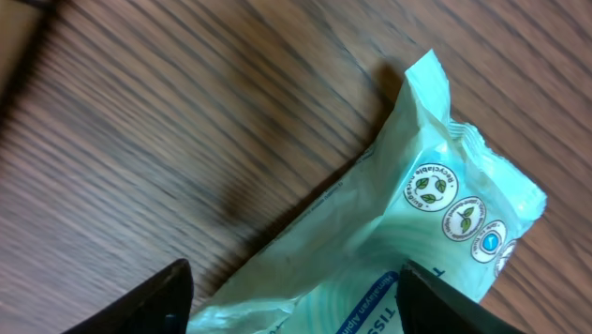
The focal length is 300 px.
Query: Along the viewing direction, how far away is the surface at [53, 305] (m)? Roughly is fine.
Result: around 0.12 m
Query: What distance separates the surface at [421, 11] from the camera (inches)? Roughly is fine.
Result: around 4 in
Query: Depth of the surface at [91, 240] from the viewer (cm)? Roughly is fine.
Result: around 11 cm
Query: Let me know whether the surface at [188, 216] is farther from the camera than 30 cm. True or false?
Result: false
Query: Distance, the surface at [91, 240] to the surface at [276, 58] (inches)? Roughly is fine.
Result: around 4 in
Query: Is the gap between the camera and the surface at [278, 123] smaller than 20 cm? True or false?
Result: true
